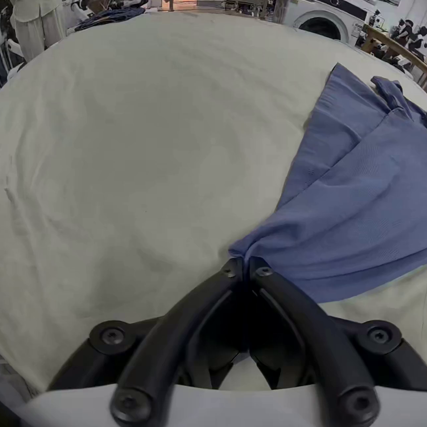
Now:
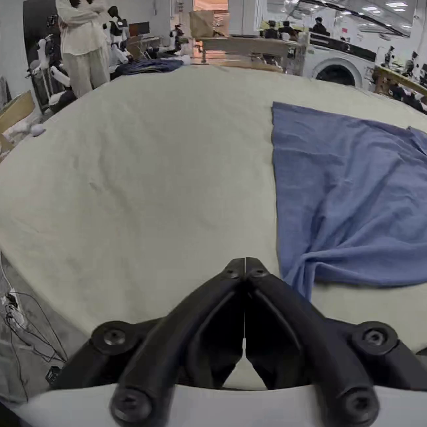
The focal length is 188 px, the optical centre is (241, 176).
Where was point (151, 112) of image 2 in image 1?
[91, 67]
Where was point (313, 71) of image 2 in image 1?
[295, 22]
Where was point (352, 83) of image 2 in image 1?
[338, 38]
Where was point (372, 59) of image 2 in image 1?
[362, 17]
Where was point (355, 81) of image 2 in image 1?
[341, 36]
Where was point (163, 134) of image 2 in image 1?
[96, 96]
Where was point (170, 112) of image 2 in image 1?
[114, 64]
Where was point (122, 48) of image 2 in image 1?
[84, 7]
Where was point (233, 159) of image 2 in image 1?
[194, 127]
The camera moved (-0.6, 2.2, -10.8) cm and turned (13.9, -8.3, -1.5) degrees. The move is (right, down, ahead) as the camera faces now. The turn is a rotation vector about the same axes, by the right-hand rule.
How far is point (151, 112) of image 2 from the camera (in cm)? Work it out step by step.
Match in image 1: (91, 67)
Lens distortion: too large to triangulate
Depth ≈ 41.4 cm
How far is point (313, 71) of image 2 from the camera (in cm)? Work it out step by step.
Match in image 1: (295, 22)
Lens distortion: too large to triangulate
Depth ≈ 123.9 cm
